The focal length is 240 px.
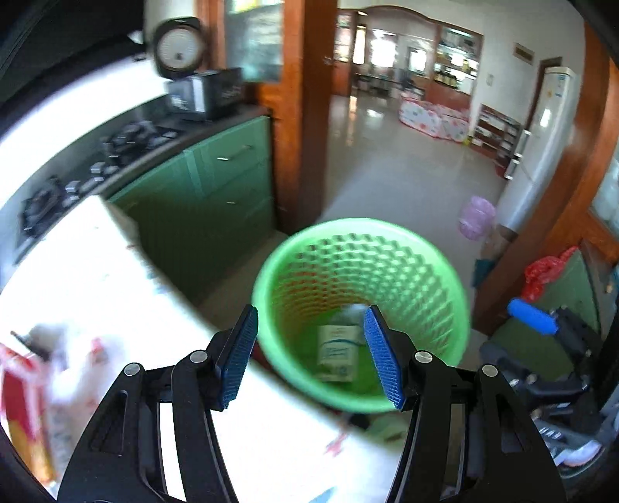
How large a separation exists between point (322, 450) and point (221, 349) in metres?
0.154

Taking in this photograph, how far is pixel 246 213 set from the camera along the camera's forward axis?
42.06 inches

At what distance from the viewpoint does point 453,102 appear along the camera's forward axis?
3.069m

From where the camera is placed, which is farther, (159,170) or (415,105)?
(415,105)

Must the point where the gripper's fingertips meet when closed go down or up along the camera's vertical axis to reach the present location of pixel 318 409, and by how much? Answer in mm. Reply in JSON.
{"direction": "down", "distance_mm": 108}

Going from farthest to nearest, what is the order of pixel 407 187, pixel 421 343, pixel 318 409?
pixel 407 187
pixel 421 343
pixel 318 409

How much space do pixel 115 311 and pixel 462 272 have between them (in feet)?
5.179

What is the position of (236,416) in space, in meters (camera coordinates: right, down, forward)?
(-0.065, 0.146, 0.164)

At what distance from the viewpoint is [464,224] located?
4.799ft

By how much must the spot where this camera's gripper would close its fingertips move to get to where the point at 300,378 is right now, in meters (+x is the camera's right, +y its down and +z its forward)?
(-0.010, 0.089, 0.076)

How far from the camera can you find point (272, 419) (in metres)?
0.165

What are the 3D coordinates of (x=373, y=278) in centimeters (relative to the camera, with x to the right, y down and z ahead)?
(11.4, 5.2, 42.7)

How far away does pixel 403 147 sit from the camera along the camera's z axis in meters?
2.515

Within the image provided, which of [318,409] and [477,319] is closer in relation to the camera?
[318,409]

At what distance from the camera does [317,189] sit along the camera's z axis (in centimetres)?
130.9

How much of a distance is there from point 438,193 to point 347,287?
1.854 m

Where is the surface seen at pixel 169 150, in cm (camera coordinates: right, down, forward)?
(-44.4, -31.1, 60.3)

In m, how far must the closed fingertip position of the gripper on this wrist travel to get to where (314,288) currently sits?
0.297

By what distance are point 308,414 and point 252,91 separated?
1.136 m

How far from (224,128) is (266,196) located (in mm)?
446

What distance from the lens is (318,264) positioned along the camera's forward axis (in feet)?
1.282

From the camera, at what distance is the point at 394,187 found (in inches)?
73.13

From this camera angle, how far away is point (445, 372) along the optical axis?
0.062m

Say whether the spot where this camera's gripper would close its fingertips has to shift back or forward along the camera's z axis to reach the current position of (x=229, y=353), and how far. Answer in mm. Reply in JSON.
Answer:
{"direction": "back", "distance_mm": 54}

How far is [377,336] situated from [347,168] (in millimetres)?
2105

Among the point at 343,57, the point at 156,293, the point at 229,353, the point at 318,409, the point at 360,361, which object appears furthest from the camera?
the point at 343,57

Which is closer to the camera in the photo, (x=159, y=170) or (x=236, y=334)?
(x=236, y=334)
